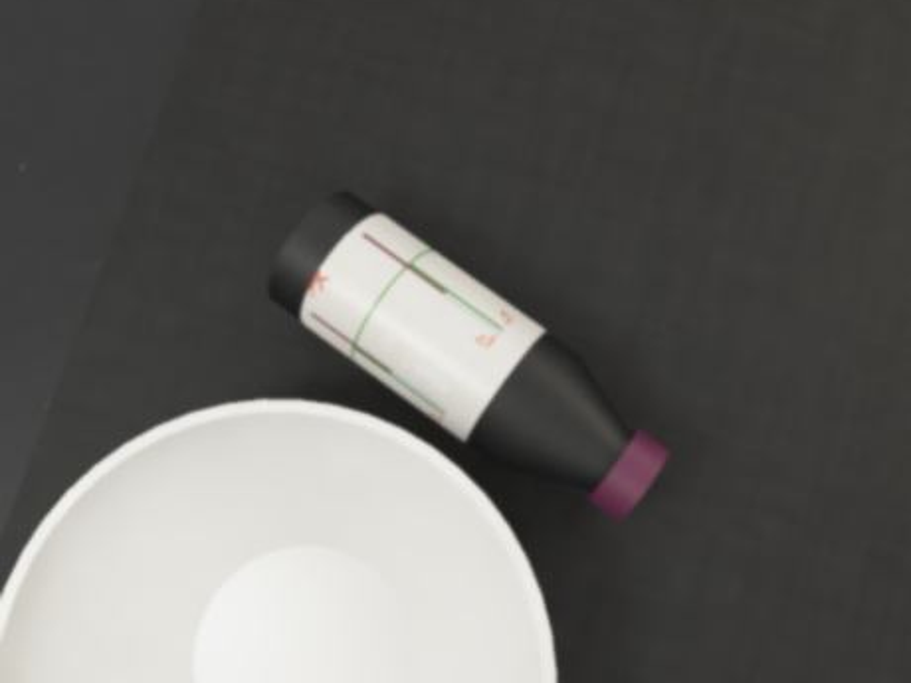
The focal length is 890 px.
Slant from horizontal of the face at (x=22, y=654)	63 degrees
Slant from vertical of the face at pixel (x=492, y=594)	44 degrees
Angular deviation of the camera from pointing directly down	10 degrees
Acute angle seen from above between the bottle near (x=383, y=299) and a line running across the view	37 degrees
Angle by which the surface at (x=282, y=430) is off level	57 degrees
